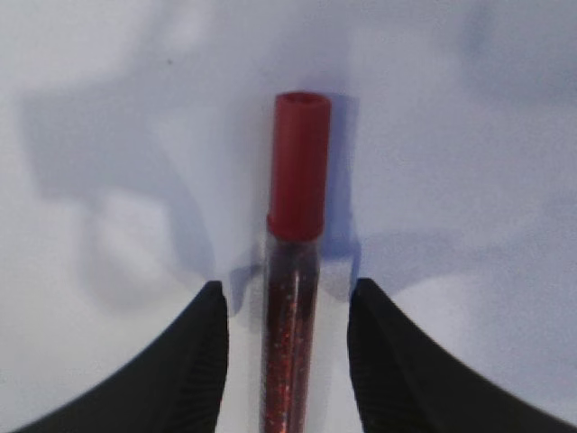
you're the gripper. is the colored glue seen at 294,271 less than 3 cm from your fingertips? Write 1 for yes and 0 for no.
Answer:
1
